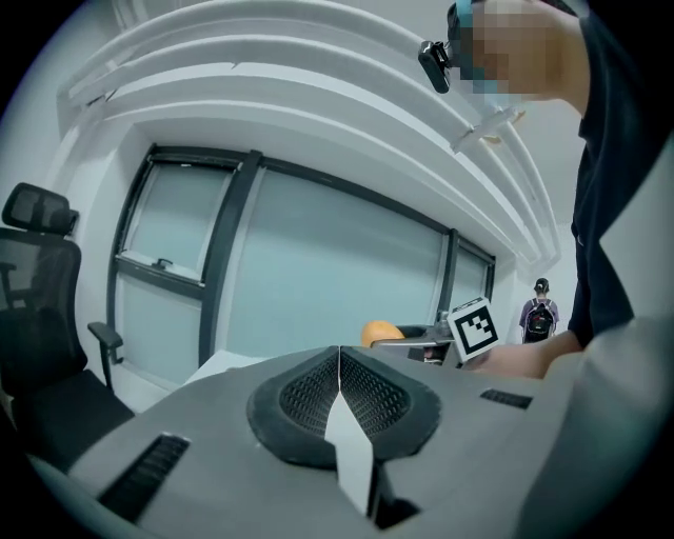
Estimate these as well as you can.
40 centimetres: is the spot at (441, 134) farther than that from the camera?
yes
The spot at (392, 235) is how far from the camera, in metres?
It's about 1.165 metres away.
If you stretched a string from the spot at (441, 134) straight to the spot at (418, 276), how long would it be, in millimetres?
Approximately 1014 millimetres.
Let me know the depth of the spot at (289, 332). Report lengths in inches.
Estimated at 37.8 inches.
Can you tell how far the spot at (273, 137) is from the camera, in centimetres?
It's about 69.0 centimetres away.
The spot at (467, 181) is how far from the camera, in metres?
It's about 0.906 metres away.
